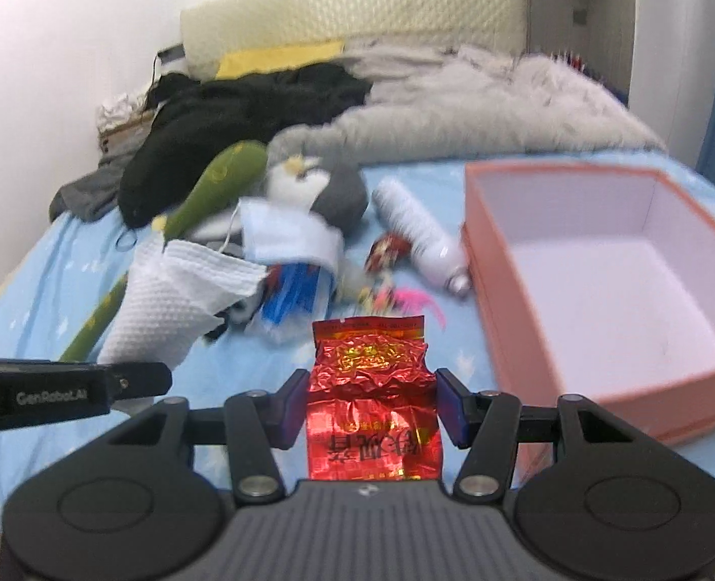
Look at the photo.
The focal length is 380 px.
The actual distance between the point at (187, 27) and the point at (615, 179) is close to two thousand ninety-six millimetres.
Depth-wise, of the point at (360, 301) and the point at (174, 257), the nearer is the point at (174, 257).
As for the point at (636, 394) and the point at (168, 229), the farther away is the point at (168, 229).
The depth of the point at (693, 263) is three hundred forty millimetres.
